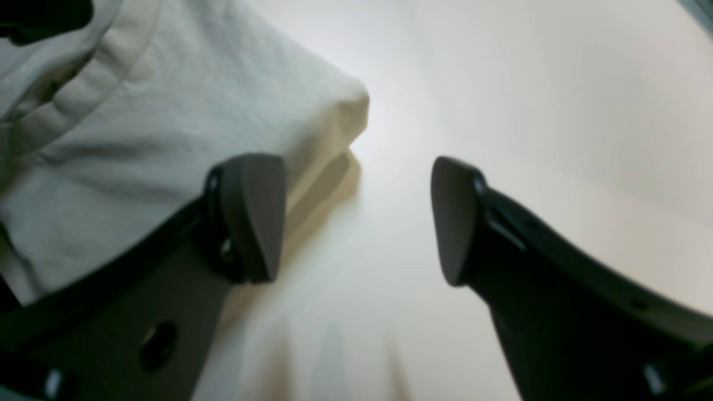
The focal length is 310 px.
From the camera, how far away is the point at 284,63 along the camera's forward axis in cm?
17.0

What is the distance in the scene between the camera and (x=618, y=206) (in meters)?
0.24

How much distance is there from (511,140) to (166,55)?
0.811 ft

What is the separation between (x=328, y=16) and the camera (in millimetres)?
252

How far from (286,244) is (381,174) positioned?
0.275 feet

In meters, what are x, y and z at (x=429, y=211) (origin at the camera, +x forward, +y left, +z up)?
(0.221, -0.052, -0.008)

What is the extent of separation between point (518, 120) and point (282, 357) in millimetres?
251

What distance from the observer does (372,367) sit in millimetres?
191

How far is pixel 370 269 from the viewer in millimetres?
205

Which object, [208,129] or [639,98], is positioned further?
[639,98]

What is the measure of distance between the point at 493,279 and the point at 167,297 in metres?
0.08

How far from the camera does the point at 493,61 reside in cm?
26.5

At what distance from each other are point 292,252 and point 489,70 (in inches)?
8.76

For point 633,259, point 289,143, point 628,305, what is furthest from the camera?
point 633,259

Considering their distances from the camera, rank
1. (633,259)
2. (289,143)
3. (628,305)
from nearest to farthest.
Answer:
(628,305), (289,143), (633,259)

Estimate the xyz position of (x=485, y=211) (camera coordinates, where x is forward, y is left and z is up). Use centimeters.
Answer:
(7.7, -3.2, -0.3)

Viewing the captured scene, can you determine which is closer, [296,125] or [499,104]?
[296,125]

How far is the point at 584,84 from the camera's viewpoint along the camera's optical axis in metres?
0.27

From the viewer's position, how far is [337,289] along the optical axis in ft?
0.66

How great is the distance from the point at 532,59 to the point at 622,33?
4.61 inches

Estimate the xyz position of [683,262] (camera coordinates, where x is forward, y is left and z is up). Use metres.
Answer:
(0.240, -0.261, -0.049)

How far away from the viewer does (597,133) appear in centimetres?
26.2

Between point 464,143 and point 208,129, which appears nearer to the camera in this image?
point 208,129
